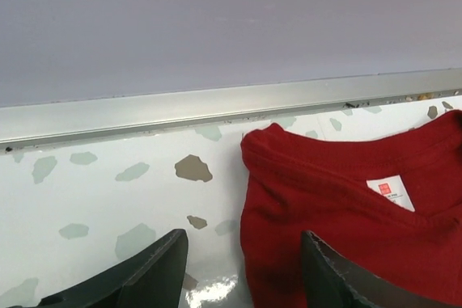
The z-distance from the camera to the red cloth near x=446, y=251 is 165 millimetres.
Measured left/right from the fingertips, the white label sits 91 millimetres to the right.
With respect to the gripper tips, the lateral displacement of the red cloth is 107 millimetres to the right.
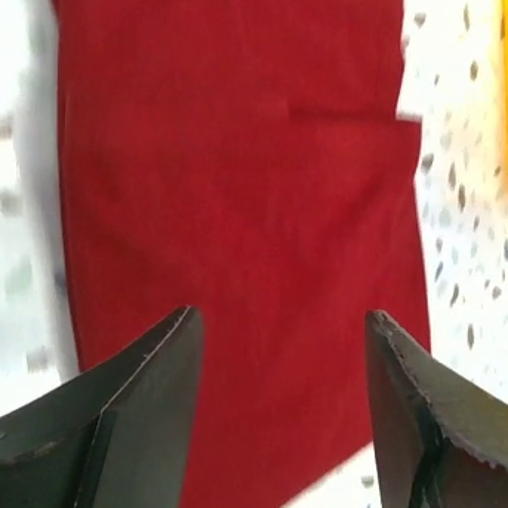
The z-distance from the camera to the red cloth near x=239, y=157 is 289 millimetres.
Measured left/right from the fingertips, the red cloth sits 28 millimetres to the left.
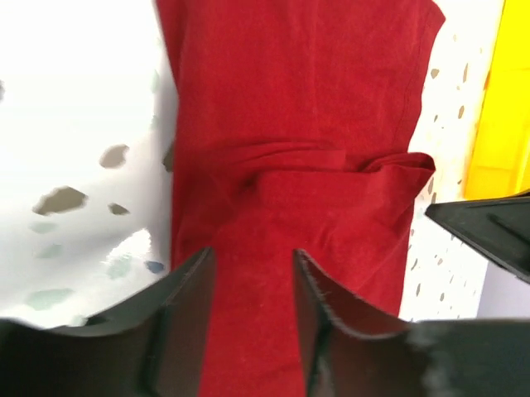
The z-distance from the camera to the red cloth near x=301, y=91 is 202 millimetres.
Measured left/right from the fingertips, the red cloth sits 28 millimetres to the right.
